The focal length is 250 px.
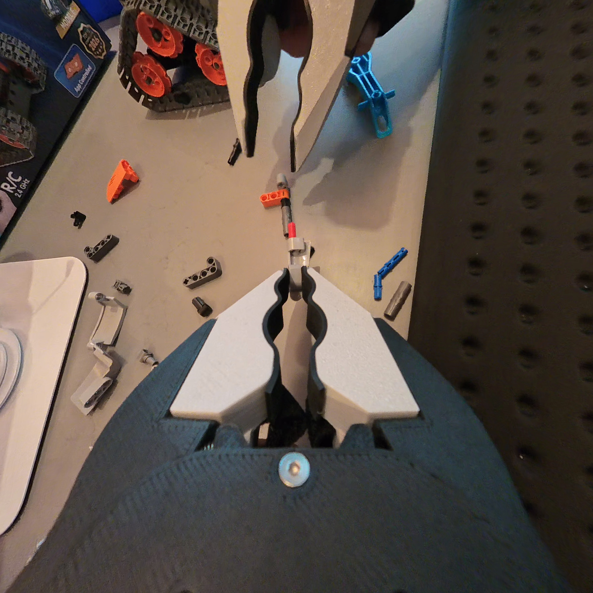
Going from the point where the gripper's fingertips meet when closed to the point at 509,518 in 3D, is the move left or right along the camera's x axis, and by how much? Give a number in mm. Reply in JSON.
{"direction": "right", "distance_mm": 39}

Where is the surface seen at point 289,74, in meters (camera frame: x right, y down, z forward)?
(-0.007, -0.216, 0.242)

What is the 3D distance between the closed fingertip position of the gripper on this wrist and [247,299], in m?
0.05

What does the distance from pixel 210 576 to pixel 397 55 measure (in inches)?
12.69

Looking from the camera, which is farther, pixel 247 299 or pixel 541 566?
pixel 247 299

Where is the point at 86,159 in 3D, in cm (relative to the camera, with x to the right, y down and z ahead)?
(-24.3, -15.8, 28.8)

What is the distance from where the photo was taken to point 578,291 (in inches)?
4.72

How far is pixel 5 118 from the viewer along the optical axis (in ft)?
0.86

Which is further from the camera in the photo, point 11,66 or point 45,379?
point 11,66

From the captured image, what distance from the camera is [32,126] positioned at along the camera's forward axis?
28.2cm

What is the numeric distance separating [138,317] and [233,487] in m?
0.20

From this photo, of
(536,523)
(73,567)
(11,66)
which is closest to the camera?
(73,567)

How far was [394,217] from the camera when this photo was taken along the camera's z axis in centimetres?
17.6

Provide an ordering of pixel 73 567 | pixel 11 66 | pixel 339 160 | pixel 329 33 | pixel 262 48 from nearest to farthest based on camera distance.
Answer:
pixel 73 567, pixel 329 33, pixel 262 48, pixel 339 160, pixel 11 66

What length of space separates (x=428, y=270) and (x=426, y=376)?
0.09 m

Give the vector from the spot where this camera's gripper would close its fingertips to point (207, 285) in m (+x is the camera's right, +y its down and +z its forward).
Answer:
(-0.071, 0.007, 0.048)

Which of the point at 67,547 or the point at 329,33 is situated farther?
the point at 329,33

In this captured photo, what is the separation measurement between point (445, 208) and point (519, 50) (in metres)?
0.12

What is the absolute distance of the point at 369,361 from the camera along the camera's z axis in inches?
3.04

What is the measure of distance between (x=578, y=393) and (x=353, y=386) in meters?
0.12

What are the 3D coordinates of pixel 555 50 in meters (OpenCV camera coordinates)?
(0.163, -0.155, 0.157)

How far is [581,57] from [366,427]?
0.832 feet

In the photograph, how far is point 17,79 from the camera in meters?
0.26

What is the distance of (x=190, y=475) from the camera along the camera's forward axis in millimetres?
48

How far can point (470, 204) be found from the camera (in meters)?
0.14

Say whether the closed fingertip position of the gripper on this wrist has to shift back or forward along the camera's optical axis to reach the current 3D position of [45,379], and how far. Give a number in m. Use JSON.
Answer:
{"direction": "forward", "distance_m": 0.058}

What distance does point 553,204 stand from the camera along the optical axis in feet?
0.44
